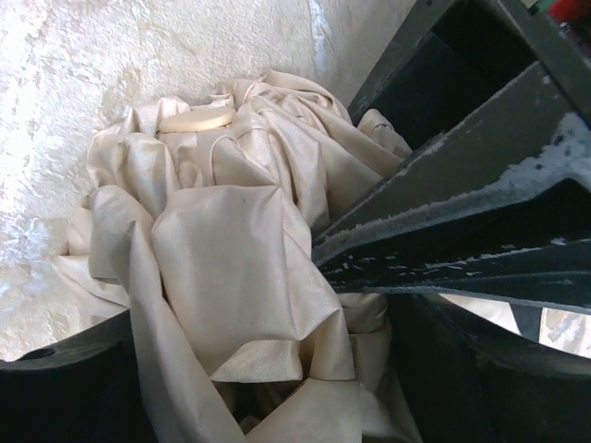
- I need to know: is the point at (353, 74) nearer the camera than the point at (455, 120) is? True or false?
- false
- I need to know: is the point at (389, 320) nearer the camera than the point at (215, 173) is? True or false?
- false
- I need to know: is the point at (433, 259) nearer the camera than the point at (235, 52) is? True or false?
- true
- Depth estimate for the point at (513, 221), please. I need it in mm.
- Somewhere near 77 mm.
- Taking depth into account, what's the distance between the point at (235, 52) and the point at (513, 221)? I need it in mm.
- 94 mm or so.
